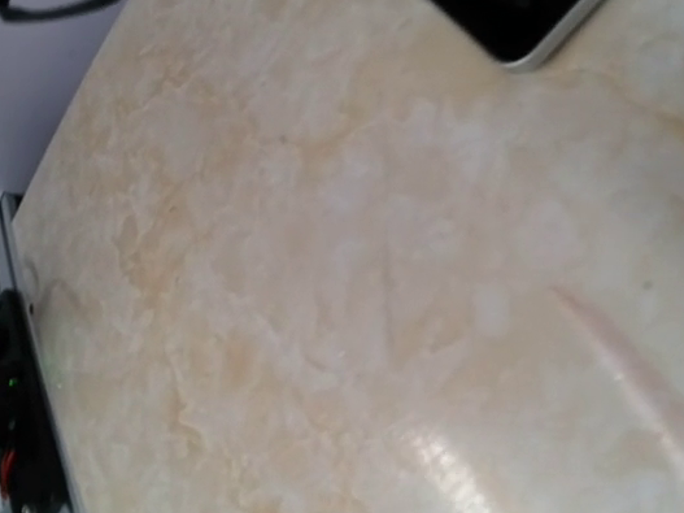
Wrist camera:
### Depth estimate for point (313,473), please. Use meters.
0.261 meters

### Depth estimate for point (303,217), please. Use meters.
0.294 meters

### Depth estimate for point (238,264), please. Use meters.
0.319 meters

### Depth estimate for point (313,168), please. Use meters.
0.296 meters

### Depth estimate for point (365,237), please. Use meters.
0.266 meters

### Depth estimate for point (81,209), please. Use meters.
0.457 meters

